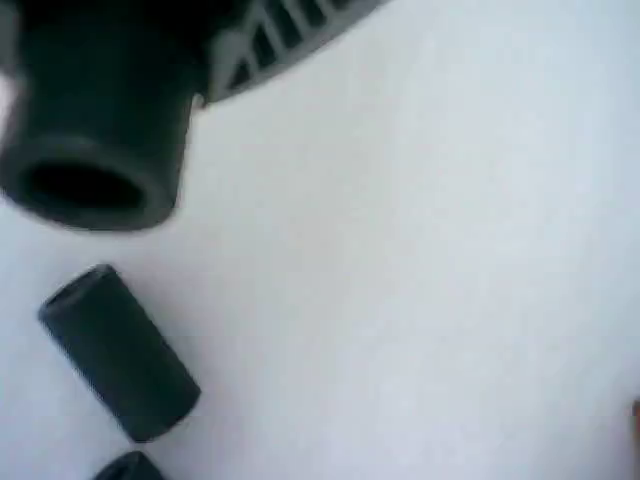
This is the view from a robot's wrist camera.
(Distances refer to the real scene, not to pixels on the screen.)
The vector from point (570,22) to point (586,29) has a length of 9 mm.
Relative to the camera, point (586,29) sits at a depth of 234 mm.
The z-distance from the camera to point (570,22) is 235 mm.
